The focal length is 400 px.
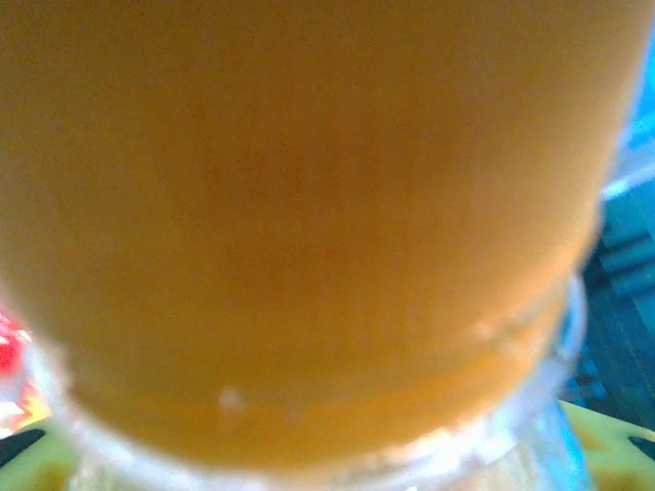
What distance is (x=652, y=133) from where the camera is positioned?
63.6 cm

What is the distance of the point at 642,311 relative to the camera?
0.656m

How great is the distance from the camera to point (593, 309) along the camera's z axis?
71.0 centimetres

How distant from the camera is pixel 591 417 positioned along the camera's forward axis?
6.9cm

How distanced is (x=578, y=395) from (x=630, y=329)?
0.470 feet

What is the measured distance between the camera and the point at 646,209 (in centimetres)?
68.2

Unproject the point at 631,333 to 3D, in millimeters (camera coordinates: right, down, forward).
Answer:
(510, 149, 659)

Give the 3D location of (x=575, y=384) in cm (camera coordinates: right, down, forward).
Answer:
(44.2, 24.8, 70.3)

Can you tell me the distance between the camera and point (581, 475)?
0.188 feet

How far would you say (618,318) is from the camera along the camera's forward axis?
0.678 meters

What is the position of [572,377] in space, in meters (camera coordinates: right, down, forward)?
(0.441, 0.239, 0.709)

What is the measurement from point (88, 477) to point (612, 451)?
7.7cm

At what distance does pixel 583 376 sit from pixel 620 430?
2.552 feet

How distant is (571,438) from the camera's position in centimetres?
6.3

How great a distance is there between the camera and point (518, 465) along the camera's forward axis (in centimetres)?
5.4
